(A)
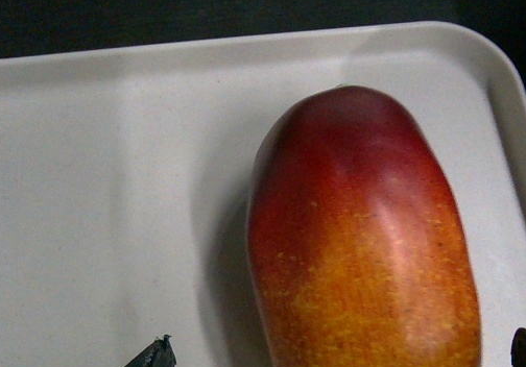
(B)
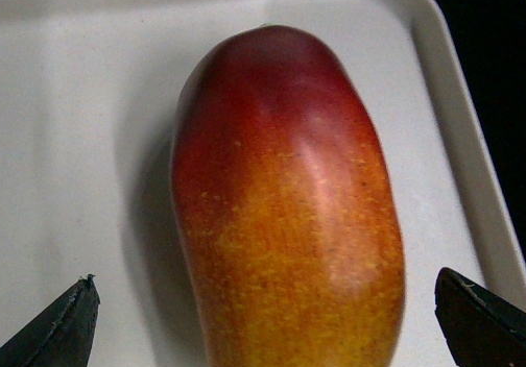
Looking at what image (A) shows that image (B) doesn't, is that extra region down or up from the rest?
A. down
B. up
B
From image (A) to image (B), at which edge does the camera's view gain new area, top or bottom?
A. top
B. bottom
B
